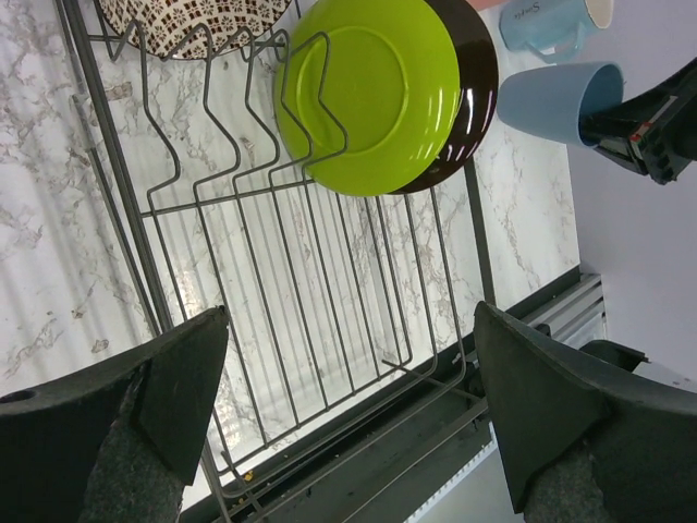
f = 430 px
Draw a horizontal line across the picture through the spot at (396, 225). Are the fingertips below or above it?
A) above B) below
B) below
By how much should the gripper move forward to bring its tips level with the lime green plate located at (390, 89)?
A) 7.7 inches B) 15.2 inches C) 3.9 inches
A) 7.7 inches
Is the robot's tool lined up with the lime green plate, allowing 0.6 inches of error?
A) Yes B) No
B) No
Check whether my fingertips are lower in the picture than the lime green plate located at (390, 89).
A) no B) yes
B) yes
